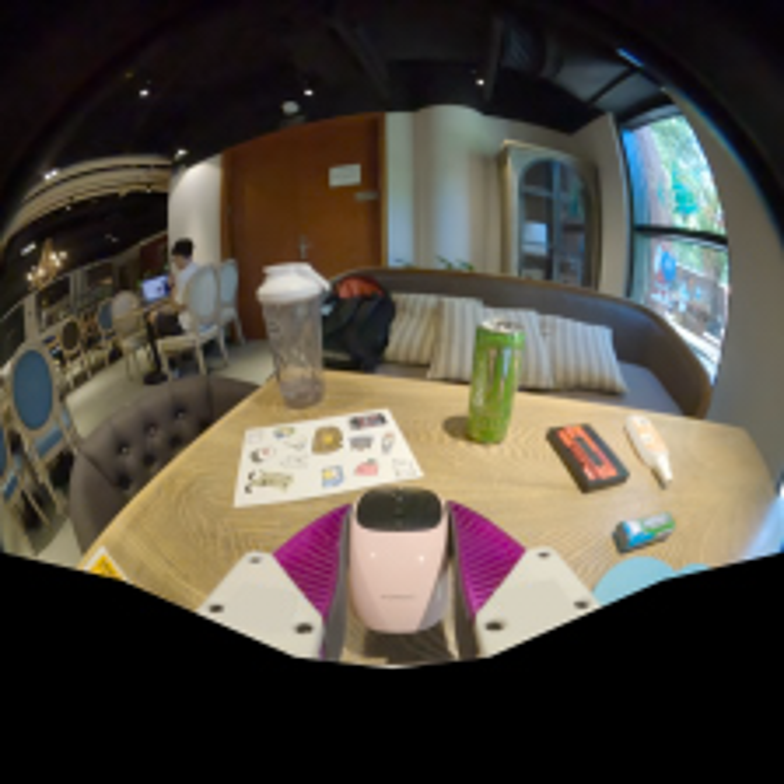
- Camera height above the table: 243 mm
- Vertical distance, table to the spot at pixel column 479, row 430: 19 mm
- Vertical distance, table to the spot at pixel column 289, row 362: 75 mm
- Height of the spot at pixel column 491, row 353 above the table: 122 mm
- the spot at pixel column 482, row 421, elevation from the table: 33 mm
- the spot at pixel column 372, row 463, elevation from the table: 0 mm
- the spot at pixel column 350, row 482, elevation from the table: 0 mm
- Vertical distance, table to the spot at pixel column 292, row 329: 128 mm
